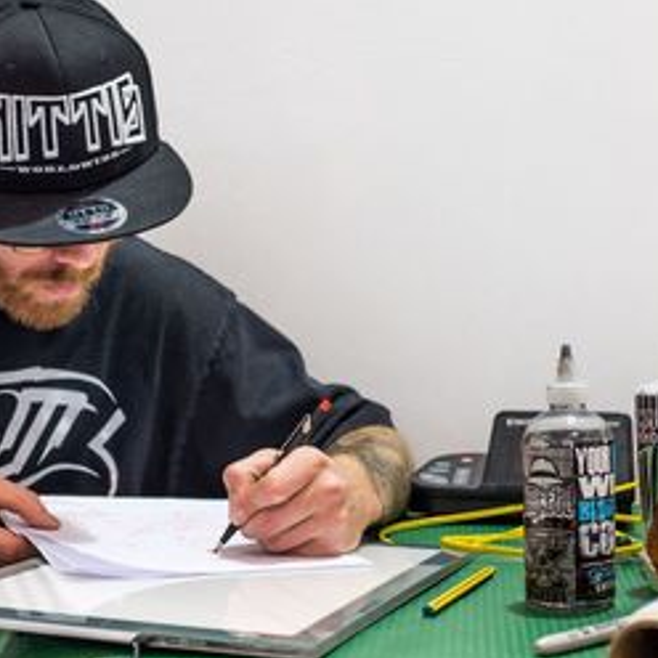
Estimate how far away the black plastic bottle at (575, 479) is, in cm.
72.1
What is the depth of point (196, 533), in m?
0.892
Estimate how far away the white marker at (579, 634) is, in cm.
63.6
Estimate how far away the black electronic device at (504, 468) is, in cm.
114.7
